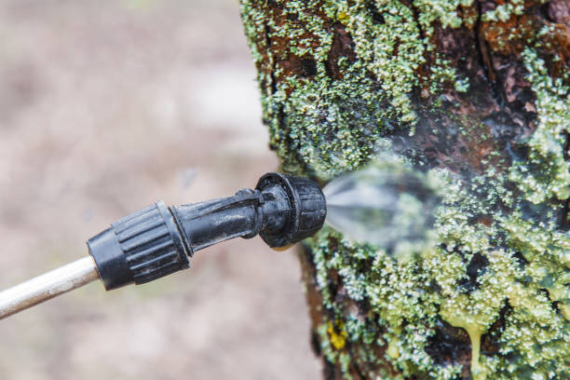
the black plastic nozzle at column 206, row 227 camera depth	22 centimeters
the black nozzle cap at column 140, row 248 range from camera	21 centimeters
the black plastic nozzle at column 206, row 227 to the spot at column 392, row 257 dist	8 centimeters
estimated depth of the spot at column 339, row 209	25 centimeters
